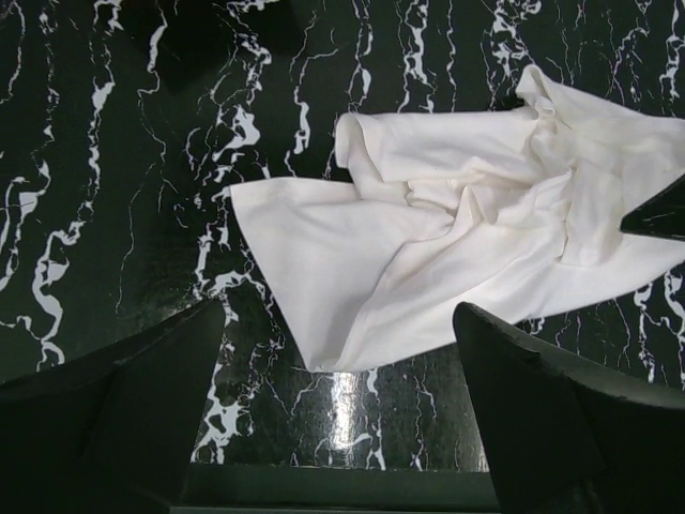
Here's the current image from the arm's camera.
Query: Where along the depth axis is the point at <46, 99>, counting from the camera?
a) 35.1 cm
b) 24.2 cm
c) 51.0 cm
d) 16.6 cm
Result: a
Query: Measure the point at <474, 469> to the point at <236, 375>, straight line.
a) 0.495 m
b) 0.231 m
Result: b
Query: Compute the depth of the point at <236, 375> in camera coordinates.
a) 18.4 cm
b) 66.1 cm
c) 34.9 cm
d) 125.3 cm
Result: c
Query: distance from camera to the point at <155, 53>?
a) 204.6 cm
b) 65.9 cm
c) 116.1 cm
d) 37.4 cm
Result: d
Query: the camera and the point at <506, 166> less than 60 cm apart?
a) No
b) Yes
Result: b
